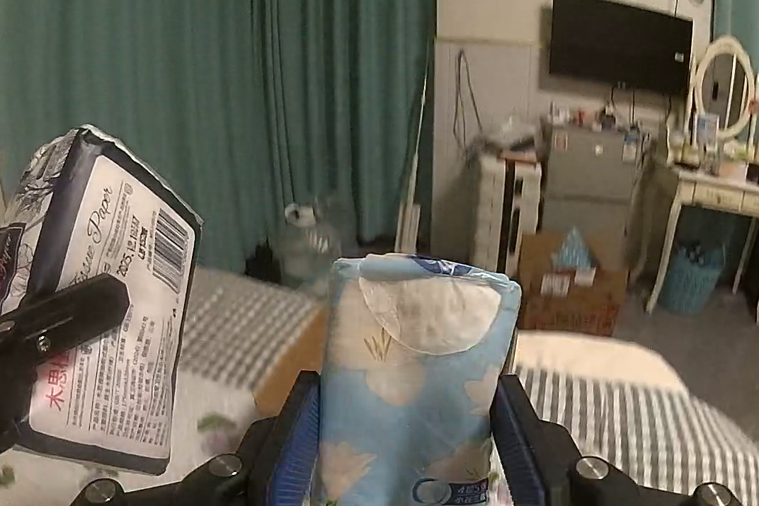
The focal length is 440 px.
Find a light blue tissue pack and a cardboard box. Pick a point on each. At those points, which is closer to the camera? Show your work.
Light blue tissue pack: at (418, 332), depth ≈ 10.3 cm
Cardboard box: at (560, 301), depth ≈ 154.4 cm
Compare the depths: 10.3 < 154.4
Answer: light blue tissue pack
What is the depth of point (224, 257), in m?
1.887
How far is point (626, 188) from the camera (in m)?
1.694
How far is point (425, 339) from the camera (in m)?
0.102
